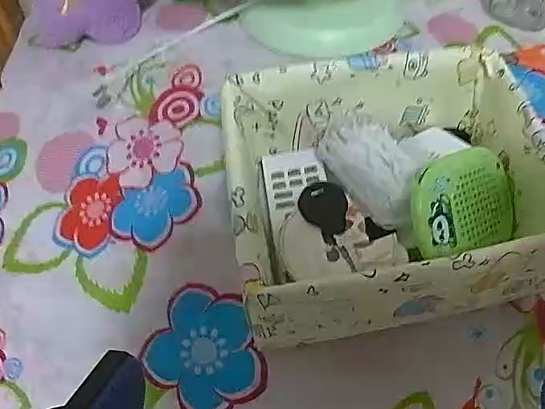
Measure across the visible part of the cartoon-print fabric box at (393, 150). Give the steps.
Physical size ≈ 17.5 cm
Edge pixels: (374, 54), (426, 318)
Size in the image = √((426 − 374)² + (318 − 54)²) = 269 px
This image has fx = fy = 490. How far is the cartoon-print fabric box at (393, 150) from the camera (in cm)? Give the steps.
Depth = focal length × physical size ÷ size in the image = 490 × 17.5 ÷ 269 = 31.9 cm
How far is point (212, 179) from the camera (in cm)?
37.7
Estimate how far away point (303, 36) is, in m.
0.451
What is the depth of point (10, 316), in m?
0.306
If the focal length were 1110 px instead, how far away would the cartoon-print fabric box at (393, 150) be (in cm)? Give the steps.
Depth = focal length × physical size ÷ size in the image = 1110 × 17.5 ÷ 269 = 72.2 cm
